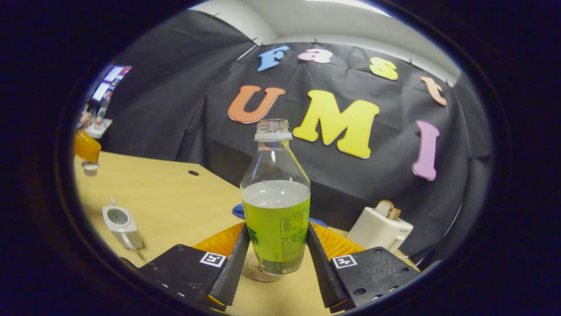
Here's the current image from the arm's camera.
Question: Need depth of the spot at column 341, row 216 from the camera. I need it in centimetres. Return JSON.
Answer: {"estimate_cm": 50.0}

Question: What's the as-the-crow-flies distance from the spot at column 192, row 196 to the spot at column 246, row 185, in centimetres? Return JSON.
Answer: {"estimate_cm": 39.2}

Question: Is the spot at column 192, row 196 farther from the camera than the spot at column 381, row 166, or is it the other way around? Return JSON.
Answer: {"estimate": "spot at column 381, row 166"}

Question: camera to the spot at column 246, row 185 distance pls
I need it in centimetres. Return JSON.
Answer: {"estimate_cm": 11.3}

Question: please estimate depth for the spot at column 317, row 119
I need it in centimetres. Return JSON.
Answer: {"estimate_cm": 61.9}

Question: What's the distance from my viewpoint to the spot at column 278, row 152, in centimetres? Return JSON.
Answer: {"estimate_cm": 11.4}

